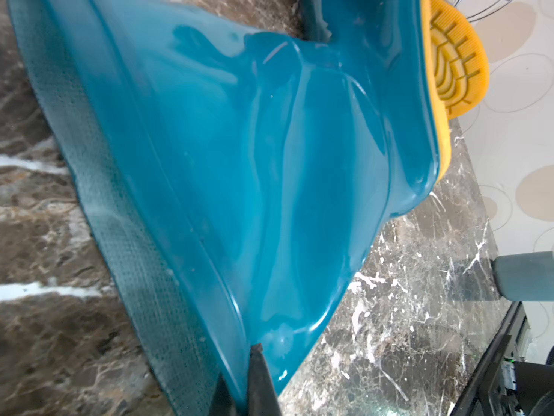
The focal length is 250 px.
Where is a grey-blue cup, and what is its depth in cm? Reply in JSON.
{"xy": [527, 274], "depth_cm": 41.9}
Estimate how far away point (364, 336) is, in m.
0.191
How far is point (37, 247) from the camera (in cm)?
8.9
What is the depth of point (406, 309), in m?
0.238
